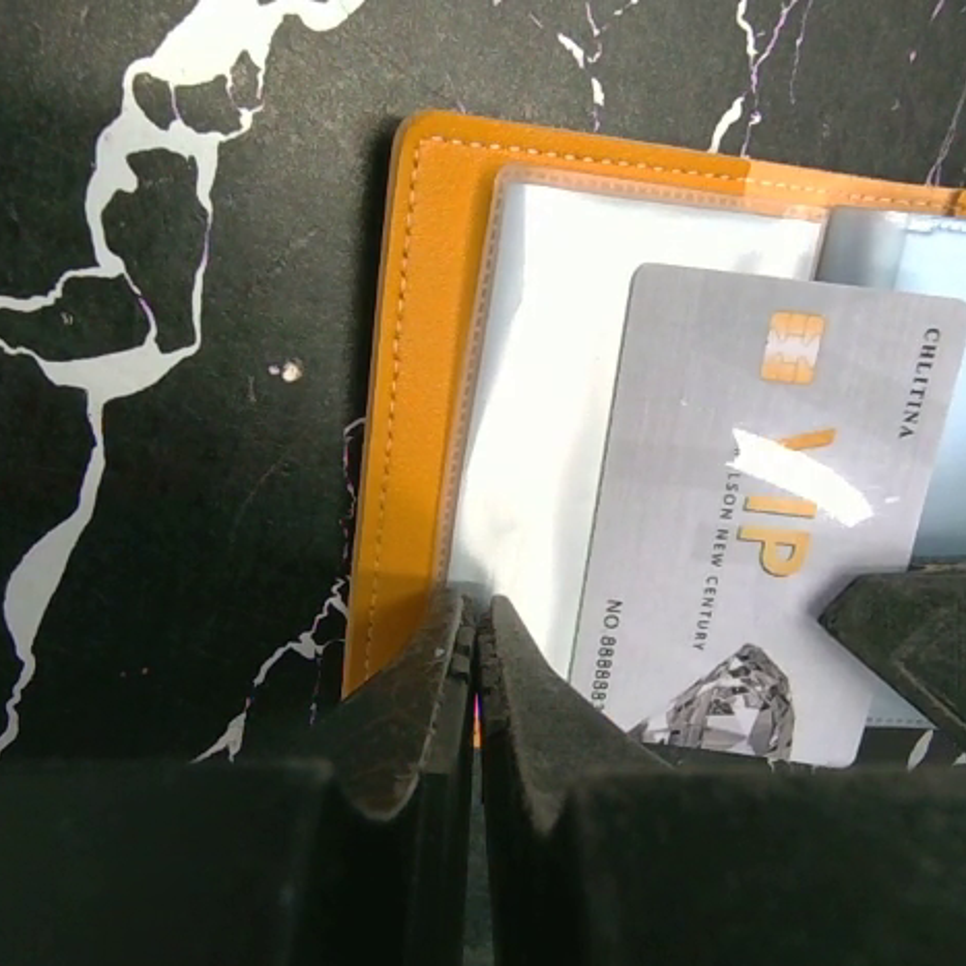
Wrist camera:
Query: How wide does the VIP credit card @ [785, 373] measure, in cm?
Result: Roughly 5.6 cm.
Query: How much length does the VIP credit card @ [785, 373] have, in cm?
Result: That's around 8.5 cm.
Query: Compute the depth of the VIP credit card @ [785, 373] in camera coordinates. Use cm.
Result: The depth is 14.6 cm.
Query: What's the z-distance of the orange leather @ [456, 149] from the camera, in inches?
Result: Looks like 5.0 in.
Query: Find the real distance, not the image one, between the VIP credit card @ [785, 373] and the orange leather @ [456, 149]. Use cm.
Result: It's about 6.3 cm.
